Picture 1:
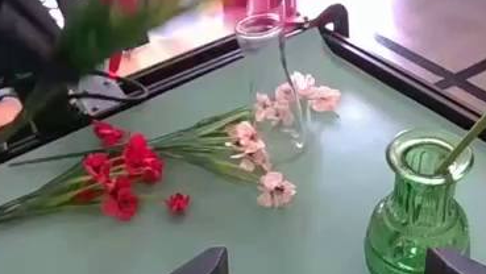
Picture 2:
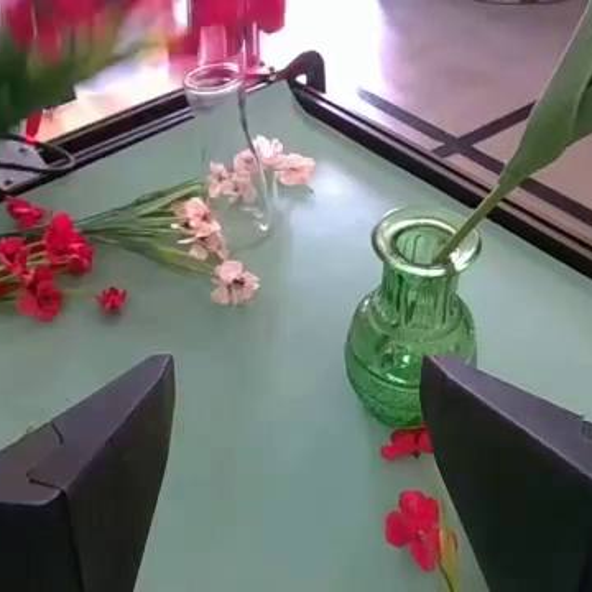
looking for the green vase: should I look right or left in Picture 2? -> right
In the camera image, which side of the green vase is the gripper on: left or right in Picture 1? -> left
